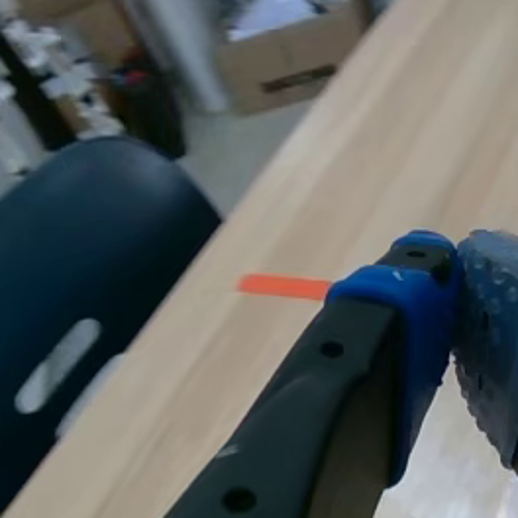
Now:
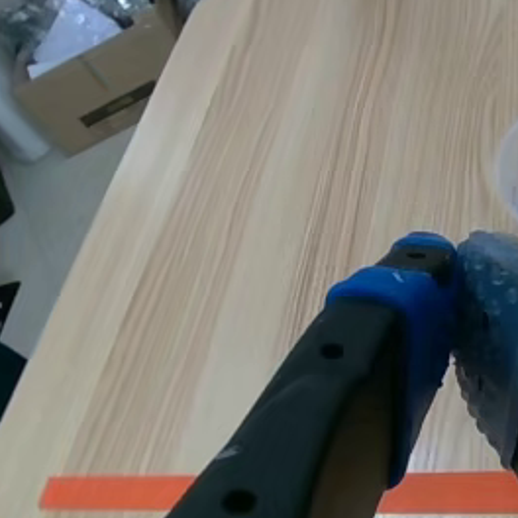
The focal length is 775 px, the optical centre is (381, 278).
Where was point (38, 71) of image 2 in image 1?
[236, 37]
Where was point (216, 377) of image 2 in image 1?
[379, 228]
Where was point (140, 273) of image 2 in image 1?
[332, 159]
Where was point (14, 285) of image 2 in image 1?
hidden
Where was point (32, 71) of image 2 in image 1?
[231, 36]
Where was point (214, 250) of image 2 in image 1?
[392, 151]
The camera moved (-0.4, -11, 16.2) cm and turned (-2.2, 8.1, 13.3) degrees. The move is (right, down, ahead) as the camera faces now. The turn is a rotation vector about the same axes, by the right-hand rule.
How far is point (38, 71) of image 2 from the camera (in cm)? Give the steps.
Same point in image 1: (236, 37)
Lens distortion: small
Corrected for the turn = (236, 37) rotated by (2.2, -8.1, -13.3) degrees = (58, 48)
Parallax in y = 48 - 71 = -23 px
Pixels from centre = 48 - 278 = -230 px
Depth = (focal length · move down - pixels from centre · move ahead) / parallax = (775 · (-11) - (-230) · 16.2) / (-23) = (-8525 - (-3726)) / (-23) = -4799 / (-23) = 208.7 cm
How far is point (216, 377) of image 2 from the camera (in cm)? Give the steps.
Same point in image 1: (379, 228)
Lens distortion: small
Corrected for the turn = (379, 228) rotated by (2.2, -8.1, -13.3) degrees = (254, 212)
Parallax in y = 212 - 377 = -165 px
Pixels from centre = 212 - 278 = -66 px
Depth = (focal length · move down - pixels from centre · move ahead) / parallax = (775 · (-11) - (-66) · 16.2) / (-165) = (-8525 - (-1069.2)) / (-165) = -7455.8 / (-165) = 45.2 cm
